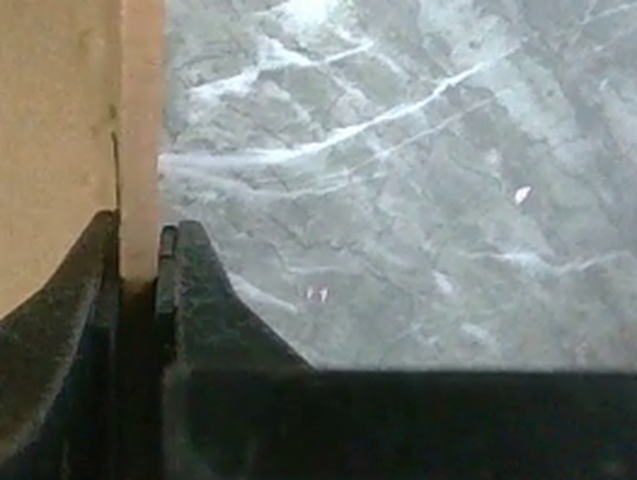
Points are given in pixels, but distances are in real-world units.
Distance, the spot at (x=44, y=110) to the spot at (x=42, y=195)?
1.4 centimetres

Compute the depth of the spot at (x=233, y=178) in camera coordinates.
17.2 centimetres

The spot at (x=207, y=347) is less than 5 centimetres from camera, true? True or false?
false

